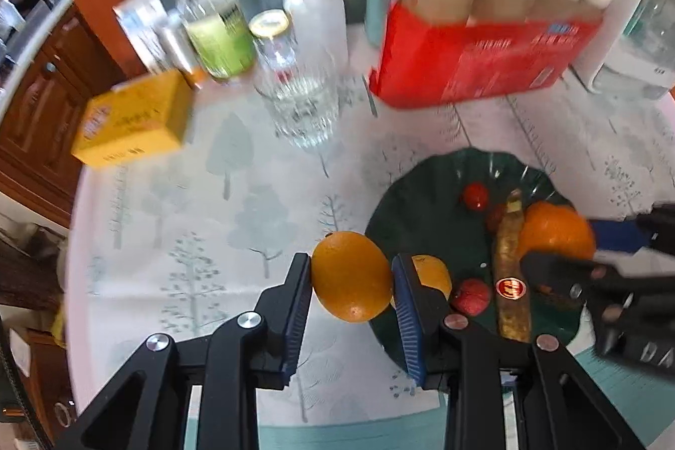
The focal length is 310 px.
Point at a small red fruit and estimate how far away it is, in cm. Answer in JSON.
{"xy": [473, 295], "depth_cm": 23.4}
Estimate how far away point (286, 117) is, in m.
0.297
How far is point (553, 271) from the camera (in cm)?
11.6
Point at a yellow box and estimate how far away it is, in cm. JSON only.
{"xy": [141, 118], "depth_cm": 32.1}
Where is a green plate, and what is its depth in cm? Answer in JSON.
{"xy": [423, 215], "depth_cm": 29.3}
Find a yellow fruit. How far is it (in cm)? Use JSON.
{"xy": [350, 272], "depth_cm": 10.8}
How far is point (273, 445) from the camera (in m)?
0.212
